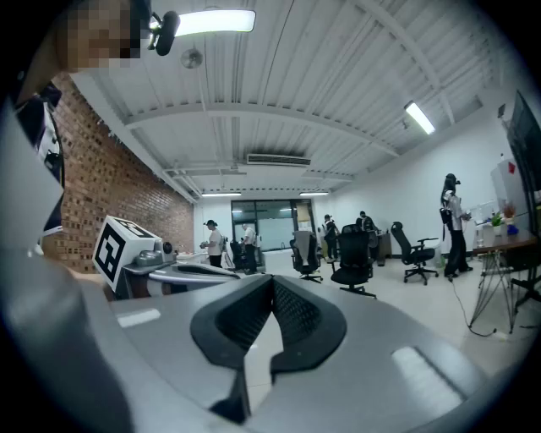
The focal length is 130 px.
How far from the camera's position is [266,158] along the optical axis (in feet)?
7.87

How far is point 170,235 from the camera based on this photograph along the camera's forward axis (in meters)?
2.46

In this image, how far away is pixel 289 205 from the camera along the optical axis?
16.738 ft

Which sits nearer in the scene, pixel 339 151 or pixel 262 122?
pixel 262 122

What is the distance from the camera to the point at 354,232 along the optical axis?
1.77m

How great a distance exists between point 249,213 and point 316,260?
121.27 inches

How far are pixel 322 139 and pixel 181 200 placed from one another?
3866mm

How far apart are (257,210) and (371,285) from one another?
4.06 metres

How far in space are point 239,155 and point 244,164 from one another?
0.31 meters

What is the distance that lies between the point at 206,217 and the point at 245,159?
2.58 metres

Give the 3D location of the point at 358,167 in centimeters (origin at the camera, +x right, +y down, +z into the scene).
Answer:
(266.3, -145.2, 342.5)

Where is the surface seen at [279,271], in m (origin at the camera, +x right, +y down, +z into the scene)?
(0.165, 1.701, 3.501)

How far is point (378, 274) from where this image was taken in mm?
2091

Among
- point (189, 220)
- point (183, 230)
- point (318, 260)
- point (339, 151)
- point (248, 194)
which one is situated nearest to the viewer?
point (318, 260)

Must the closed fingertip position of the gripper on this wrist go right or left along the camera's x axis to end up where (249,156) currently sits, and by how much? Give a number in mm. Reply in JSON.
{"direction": "left", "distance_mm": 455}

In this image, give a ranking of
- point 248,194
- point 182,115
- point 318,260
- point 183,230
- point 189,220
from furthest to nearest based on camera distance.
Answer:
point 248,194
point 189,220
point 183,230
point 318,260
point 182,115

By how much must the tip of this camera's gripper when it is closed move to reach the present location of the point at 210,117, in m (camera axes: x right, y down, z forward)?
(-0.922, -1.459, 1.376)

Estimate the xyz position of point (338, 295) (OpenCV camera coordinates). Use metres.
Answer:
(0.041, 0.053, 0.068)

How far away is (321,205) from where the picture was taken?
499.4cm

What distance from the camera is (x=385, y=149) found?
2.16 meters

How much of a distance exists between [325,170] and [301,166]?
1393 mm

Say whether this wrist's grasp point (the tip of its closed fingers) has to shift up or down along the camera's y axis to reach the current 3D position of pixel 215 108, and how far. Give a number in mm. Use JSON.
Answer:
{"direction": "up", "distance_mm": 1424}

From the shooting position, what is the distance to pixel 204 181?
3.52m

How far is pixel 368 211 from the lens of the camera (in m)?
3.50

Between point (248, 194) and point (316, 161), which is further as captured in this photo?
point (248, 194)

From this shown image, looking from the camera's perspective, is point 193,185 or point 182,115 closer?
point 182,115

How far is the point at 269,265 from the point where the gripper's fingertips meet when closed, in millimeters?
3948
